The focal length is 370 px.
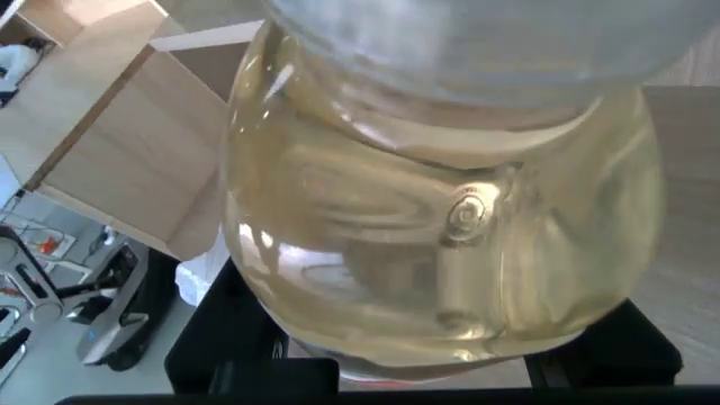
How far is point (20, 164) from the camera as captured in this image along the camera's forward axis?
2.200 ft

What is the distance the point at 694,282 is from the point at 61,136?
0.913 metres

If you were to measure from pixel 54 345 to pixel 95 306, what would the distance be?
735mm

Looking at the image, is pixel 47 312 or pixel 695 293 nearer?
pixel 695 293

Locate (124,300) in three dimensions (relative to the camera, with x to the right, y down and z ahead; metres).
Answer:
(-1.081, 0.457, 1.670)

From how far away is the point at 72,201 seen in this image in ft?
2.180

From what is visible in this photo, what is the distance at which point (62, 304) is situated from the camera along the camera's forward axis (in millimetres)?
1611

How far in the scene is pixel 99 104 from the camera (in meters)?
0.667

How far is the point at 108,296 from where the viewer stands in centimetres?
173.2

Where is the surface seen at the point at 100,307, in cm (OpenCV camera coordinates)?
(-123.9, 50.8, 173.7)

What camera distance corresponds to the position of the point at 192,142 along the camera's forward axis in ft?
2.588

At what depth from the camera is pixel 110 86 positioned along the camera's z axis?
2.206 ft

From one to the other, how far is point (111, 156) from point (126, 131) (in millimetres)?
57

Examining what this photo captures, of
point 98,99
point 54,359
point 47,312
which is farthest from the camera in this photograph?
point 54,359

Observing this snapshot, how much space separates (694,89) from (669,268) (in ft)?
0.653

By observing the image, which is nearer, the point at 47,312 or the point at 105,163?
the point at 105,163

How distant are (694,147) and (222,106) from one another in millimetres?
795

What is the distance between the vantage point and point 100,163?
0.688 meters

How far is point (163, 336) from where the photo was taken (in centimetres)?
170.5

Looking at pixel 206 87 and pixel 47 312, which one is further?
pixel 47 312

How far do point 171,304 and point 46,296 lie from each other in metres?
0.491

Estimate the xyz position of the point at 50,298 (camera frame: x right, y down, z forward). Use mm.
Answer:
(-1339, 420, 1570)

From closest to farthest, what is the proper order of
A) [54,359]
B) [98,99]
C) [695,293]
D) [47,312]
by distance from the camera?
[695,293]
[98,99]
[47,312]
[54,359]
